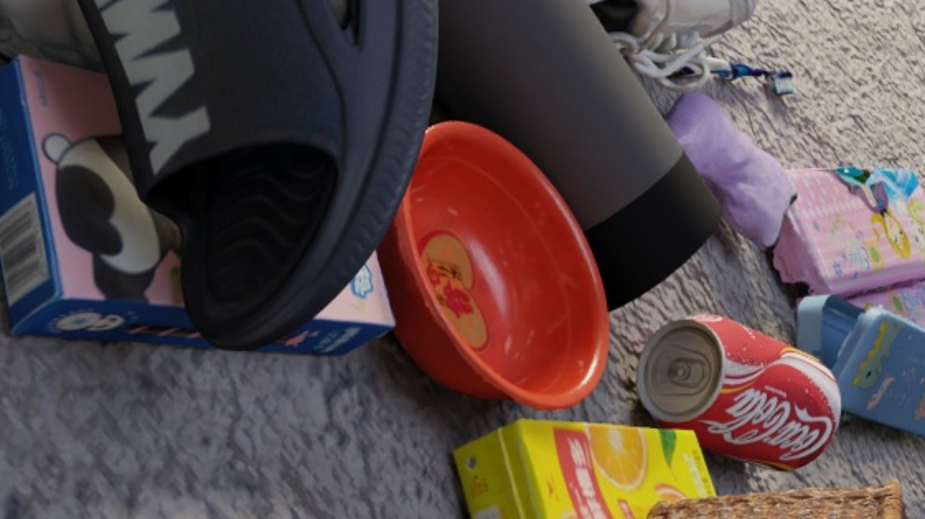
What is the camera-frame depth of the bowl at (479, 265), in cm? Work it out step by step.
Opposite edges: (485, 129), (485, 400)
Actual size parallel to the image plane ≈ 11.5 cm
Size in the image = 400 - 129 = 271 px
Focal length ≈ 1510 px
Depth = focal length * actual size / size in the image = 1510 * 11.5 / 271 = 64.1 cm
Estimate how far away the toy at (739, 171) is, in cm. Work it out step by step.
Opposite edges: (678, 97), (779, 236)
Actual size parallel to the image plane ≈ 10.0 cm
Size in the image = sqrt((779 - 678)^2 + (236 - 97)^2) = 172 px
Depth = focal length * actual size / size in the image = 1510 * 10.0 / 172 = 87.8 cm
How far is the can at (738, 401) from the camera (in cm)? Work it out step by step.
Opposite edges: (643, 347), (835, 436)
Actual size parallel to the image plane ≈ 10.6 cm
Size in the image = sqrt((835 - 643)^2 + (436 - 347)^2) = 212 px
Depth = focal length * actual size / size in the image = 1510 * 10.6 / 212 = 75.5 cm
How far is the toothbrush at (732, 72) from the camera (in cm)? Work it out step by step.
Opposite edges: (647, 61), (792, 73)
Actual size parallel to the image plane ≈ 9.3 cm
Size in the image = sqrt((792 - 647)^2 + (73 - 61)^2) = 145 px
Depth = focal length * actual size / size in the image = 1510 * 9.3 / 145 = 96.8 cm
